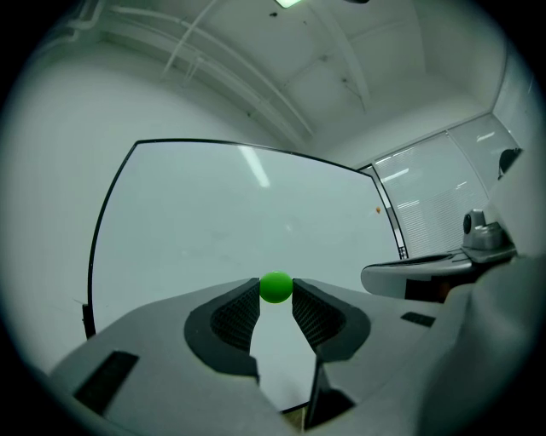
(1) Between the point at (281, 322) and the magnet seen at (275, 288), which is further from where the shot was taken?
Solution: the point at (281, 322)
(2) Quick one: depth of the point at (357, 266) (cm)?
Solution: approx. 38.5 centimeters
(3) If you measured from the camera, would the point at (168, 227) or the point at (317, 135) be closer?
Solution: the point at (168, 227)
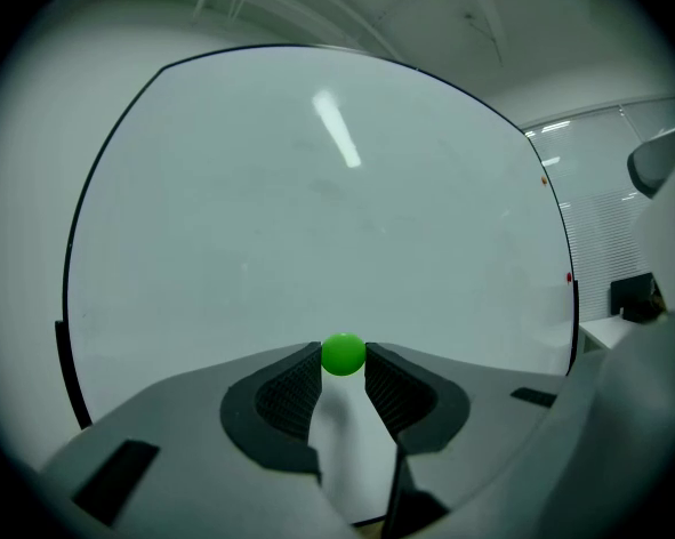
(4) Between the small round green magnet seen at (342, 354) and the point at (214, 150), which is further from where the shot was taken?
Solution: the point at (214, 150)
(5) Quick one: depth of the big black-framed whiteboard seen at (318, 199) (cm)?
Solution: approx. 15.6 centimeters
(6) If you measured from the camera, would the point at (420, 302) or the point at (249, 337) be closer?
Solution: the point at (249, 337)
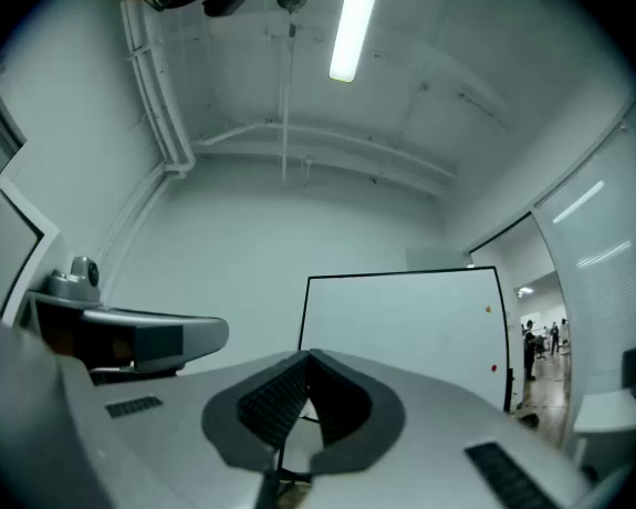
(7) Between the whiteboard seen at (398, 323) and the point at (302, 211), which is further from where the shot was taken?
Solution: the point at (302, 211)
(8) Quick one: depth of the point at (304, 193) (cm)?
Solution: approx. 206.3 centimeters
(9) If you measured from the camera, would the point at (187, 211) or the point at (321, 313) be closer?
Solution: the point at (321, 313)
